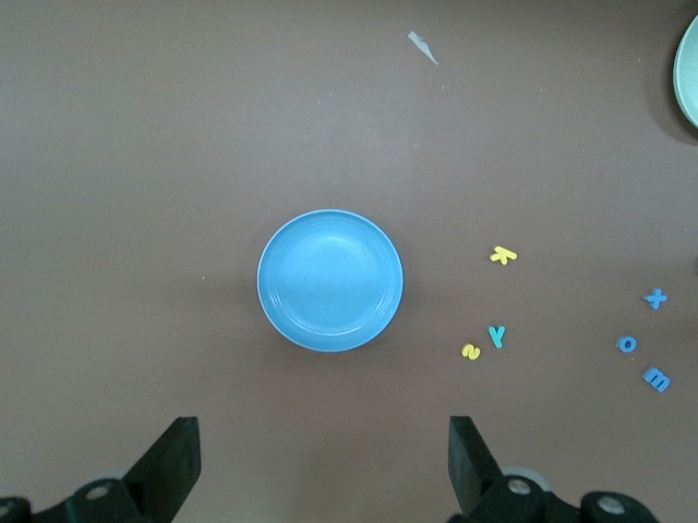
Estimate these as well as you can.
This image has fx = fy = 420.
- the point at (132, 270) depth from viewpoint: 23 in.
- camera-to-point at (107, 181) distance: 22 in.
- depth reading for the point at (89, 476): 25 in.
